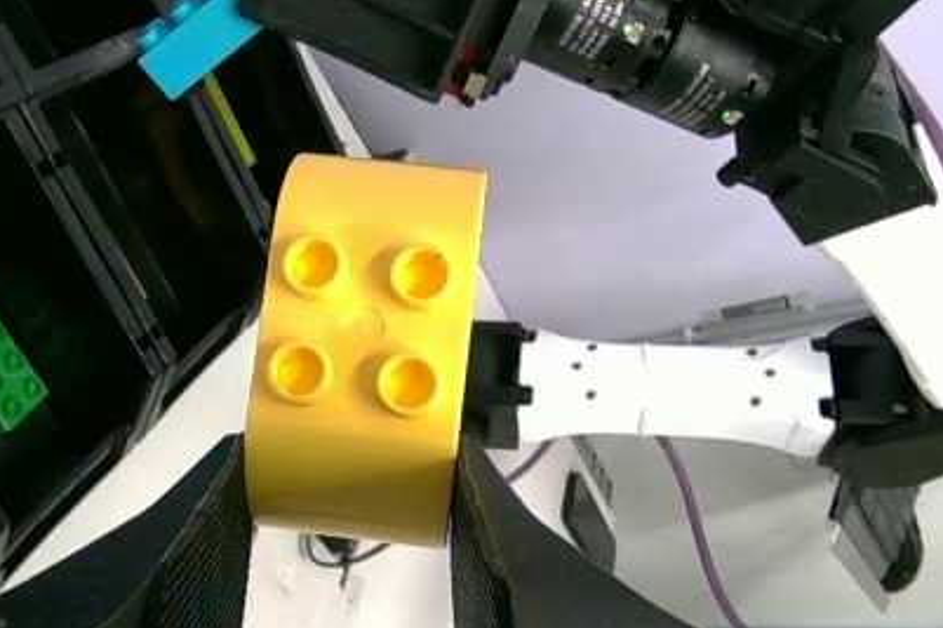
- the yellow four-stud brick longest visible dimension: 57 millimetres.
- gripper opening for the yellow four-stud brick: 30 millimetres.
